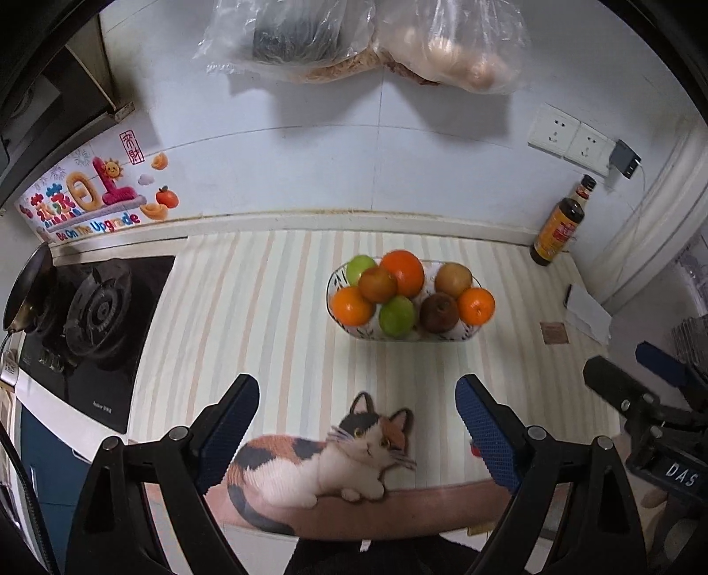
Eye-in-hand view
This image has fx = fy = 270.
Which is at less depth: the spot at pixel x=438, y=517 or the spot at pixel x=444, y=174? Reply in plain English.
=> Between the spot at pixel x=438, y=517 and the spot at pixel x=444, y=174, the one more in the foreground is the spot at pixel x=438, y=517.
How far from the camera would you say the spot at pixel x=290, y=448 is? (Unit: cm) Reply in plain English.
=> The spot at pixel x=290, y=448 has a depth from the camera of 34.5 cm.
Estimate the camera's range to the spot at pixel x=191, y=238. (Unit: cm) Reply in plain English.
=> The image puts the spot at pixel x=191, y=238 at a depth of 54.5 cm.
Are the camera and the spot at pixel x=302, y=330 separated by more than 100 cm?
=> No.
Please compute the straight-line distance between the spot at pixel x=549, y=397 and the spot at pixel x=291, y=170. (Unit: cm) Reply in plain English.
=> The Euclidean distance from the spot at pixel x=549, y=397 to the spot at pixel x=291, y=170 measures 62.5 cm.
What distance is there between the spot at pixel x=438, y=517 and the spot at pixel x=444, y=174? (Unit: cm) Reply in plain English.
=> The spot at pixel x=444, y=174 lies at a distance from the spot at pixel x=438, y=517 of about 56.6 cm.
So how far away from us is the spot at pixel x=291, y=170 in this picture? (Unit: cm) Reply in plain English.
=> Along the camera's viewing axis, the spot at pixel x=291, y=170 is 43.8 cm out.
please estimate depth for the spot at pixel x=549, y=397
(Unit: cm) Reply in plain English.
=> From where the picture was taken, the spot at pixel x=549, y=397 is about 38.0 cm away.
